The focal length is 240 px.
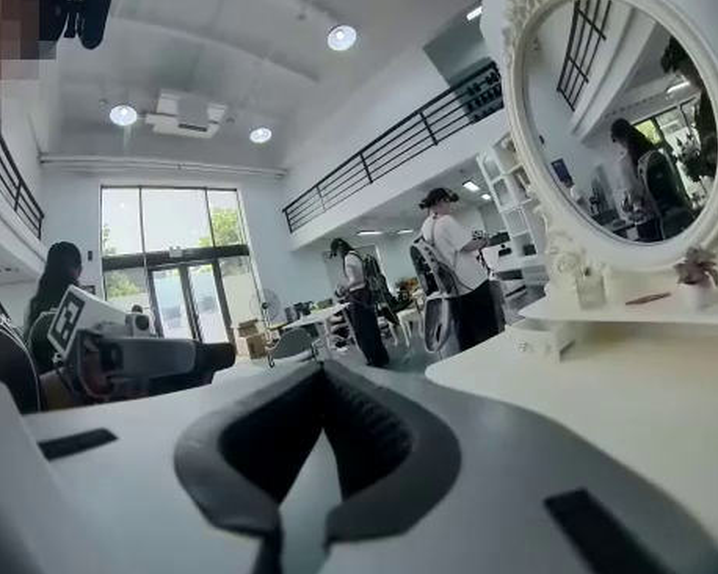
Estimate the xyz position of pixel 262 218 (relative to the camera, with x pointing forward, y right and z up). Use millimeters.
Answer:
(5818, -2586, 1801)

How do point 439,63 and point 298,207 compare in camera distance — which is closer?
point 439,63

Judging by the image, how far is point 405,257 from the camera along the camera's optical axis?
6.684m

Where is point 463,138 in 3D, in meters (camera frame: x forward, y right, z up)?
(3.306, 1.791, 2.338)

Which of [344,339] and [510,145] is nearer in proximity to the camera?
[510,145]

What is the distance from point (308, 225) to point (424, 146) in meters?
3.409

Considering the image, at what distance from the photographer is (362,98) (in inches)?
159.59

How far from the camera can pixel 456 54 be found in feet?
10.160

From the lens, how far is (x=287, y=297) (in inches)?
235.34

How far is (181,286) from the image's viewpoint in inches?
172.42

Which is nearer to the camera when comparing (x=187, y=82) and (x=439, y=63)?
(x=187, y=82)

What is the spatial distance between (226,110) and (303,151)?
226.6 cm

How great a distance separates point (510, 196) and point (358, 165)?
11.219 ft

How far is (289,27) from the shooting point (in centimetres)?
243.1

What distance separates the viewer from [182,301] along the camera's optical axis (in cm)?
436.9

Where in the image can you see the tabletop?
(640,397)

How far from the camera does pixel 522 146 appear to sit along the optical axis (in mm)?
534

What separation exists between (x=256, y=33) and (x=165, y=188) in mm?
4046
